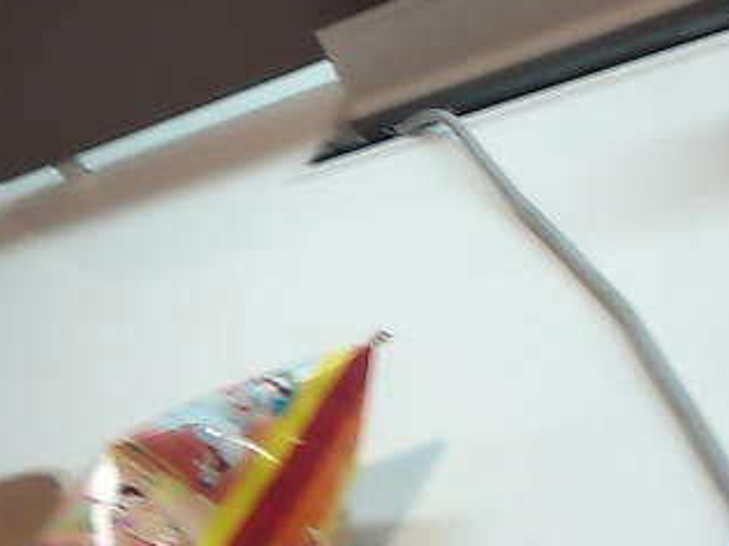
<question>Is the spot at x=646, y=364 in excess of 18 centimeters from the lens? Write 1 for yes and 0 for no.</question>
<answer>1</answer>
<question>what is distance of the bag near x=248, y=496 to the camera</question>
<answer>32.3 centimeters.</answer>
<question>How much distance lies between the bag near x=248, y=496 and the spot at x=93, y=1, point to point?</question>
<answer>56.1 centimeters.</answer>
